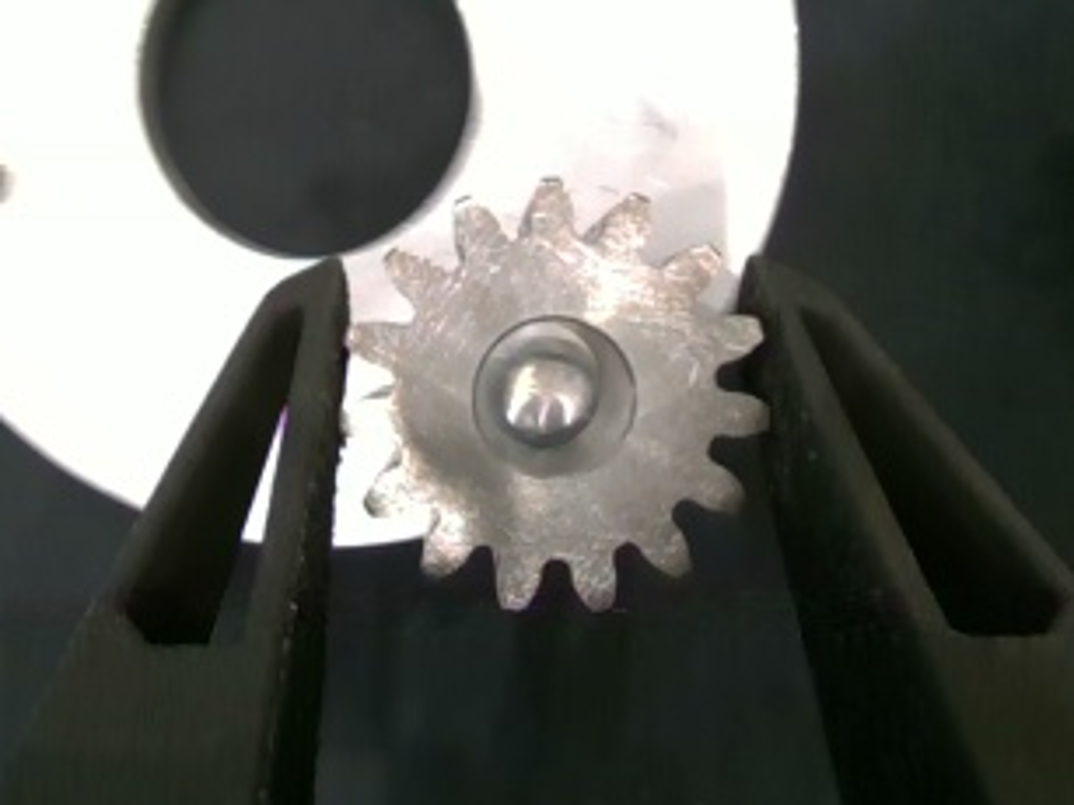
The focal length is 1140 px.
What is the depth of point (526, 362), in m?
0.11
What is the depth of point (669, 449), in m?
0.11
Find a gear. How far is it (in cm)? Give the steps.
Location: (564, 411)
Opposite edges: (549, 180), (566, 561)
Size in the image = √((566 − 549)² + (561 − 180)²) = 381 px
Physical size ≈ 3.6 cm
Distance = focal length × physical size ÷ size in the image = 1140 × 3.6 ÷ 381 = 10.8 cm
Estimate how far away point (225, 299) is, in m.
0.17
